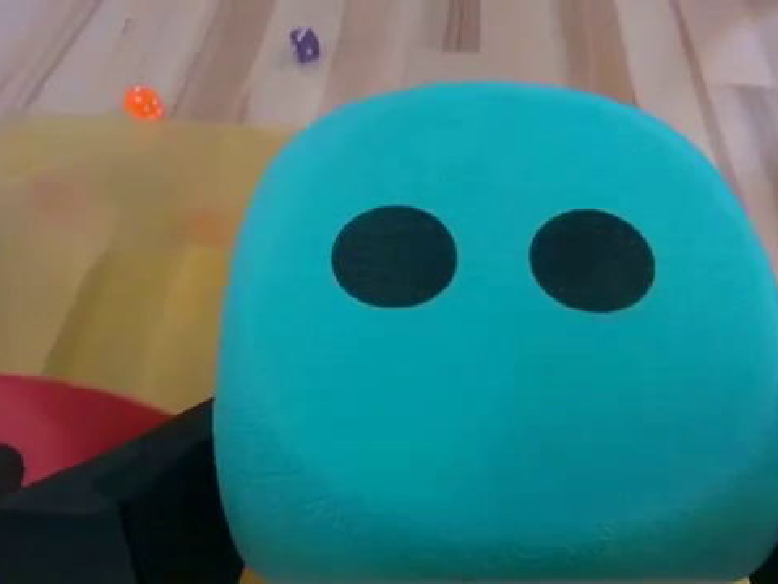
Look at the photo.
Which of the tiny purple die at pixel (303, 46) or the cyan die at pixel (509, 339) survives longer if the picture is cropped downward from its top?
the cyan die

Starting at the tiny orange die at pixel (145, 106) and applying the offset to the cyan die at pixel (509, 339) twice, on which side of the cyan die at pixel (509, 339) do you land, right or left?
right

For a person facing the camera, which one is on their right, the tiny purple die at pixel (303, 46) or the cyan die at pixel (509, 339)?
the tiny purple die

If you swept your eyes down from the top edge of the picture, which of the cyan die at pixel (509, 339) or the tiny purple die at pixel (303, 46) would you come to first?
the tiny purple die

To set a sponge in the opposite half of the image from the red die at pixel (15, 446), should the robot put it in the left or right half?
right

Where would the red die at pixel (15, 446) land, bottom or top, once the image is given a quarter-turn counterclockwise?
bottom

